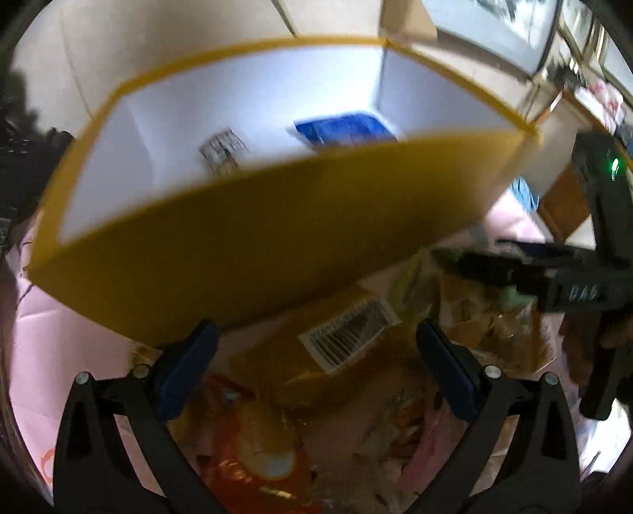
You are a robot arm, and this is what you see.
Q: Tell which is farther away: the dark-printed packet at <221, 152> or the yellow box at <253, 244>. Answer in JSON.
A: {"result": "dark-printed packet"}
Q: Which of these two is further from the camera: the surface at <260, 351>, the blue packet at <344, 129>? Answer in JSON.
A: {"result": "blue packet at <344, 129>"}
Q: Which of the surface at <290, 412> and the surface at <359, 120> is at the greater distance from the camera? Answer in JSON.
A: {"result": "surface at <359, 120>"}
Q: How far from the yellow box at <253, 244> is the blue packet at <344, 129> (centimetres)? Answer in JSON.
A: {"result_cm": 19.4}
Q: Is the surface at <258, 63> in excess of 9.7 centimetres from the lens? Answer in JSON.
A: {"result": true}
